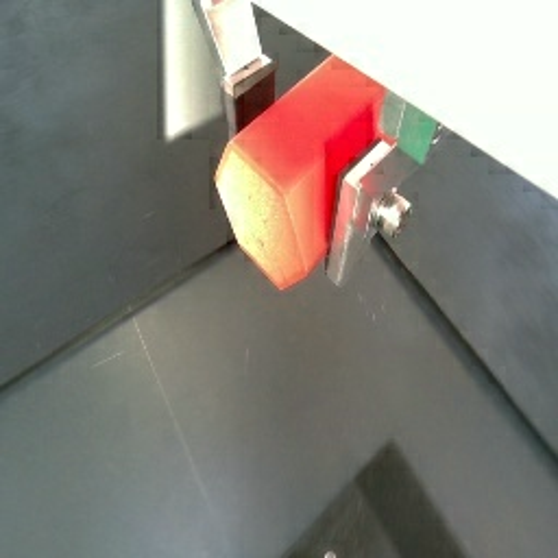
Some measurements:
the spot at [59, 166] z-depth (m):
0.281
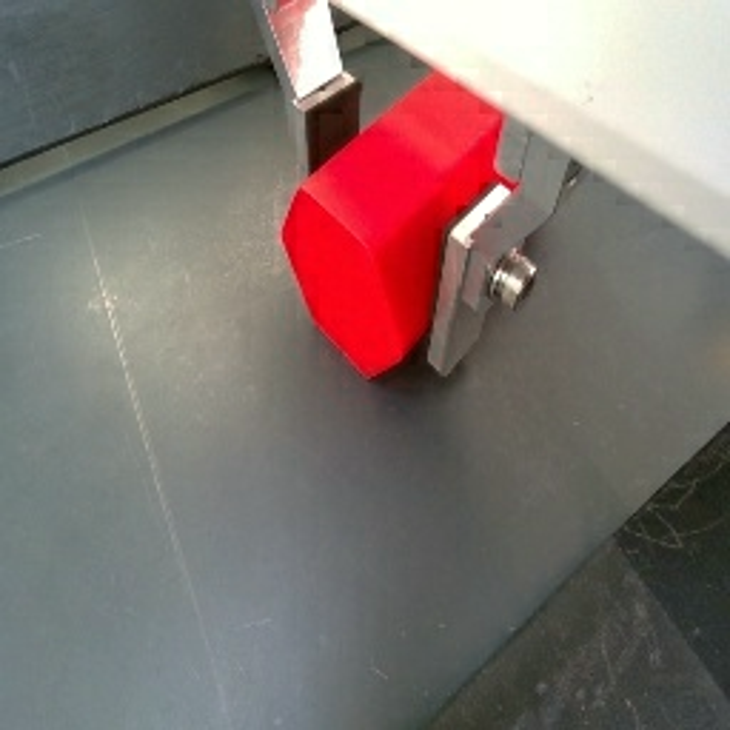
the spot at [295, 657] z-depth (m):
0.111
